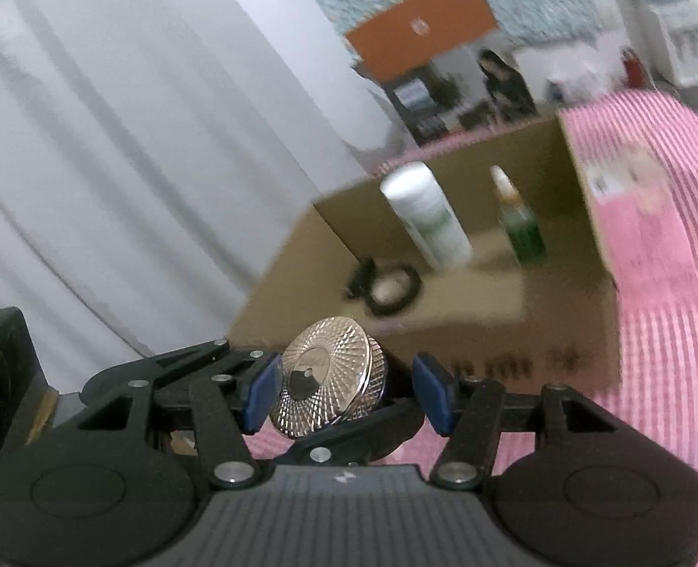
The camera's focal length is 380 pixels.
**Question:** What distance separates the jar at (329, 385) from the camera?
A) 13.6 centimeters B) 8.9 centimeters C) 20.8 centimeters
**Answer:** A

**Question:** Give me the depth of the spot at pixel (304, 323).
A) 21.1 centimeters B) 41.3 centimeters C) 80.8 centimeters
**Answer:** B

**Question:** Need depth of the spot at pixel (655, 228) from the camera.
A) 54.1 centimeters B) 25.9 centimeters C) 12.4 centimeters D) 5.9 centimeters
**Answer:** B

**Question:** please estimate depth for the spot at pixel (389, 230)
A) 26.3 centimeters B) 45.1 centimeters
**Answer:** B

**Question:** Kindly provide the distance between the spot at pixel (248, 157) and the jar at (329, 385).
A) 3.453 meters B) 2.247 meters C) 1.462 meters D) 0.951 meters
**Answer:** C

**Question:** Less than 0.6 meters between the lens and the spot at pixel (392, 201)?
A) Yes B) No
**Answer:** A

